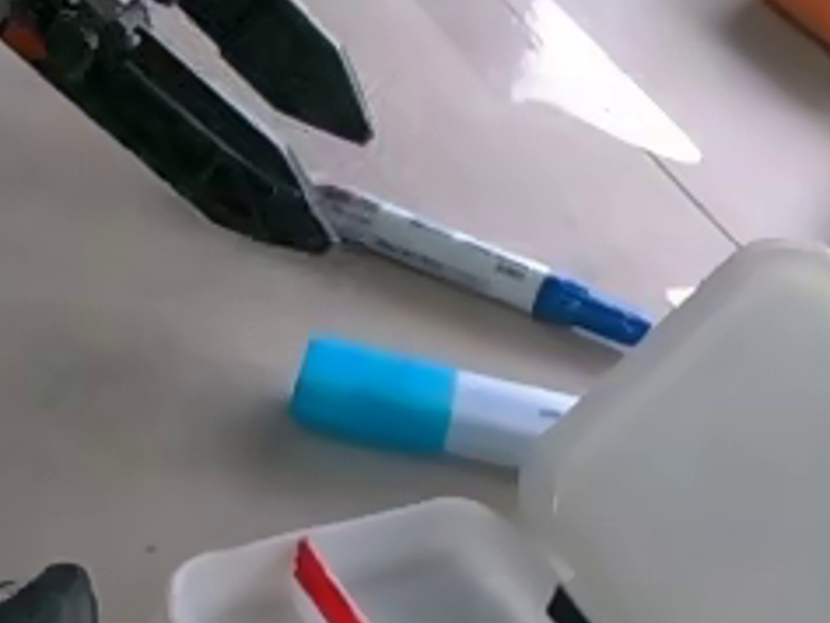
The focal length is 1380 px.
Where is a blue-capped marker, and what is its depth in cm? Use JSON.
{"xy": [358, 393], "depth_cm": 31.2}
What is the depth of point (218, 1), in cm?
34.8
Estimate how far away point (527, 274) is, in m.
0.360
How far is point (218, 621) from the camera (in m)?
0.279
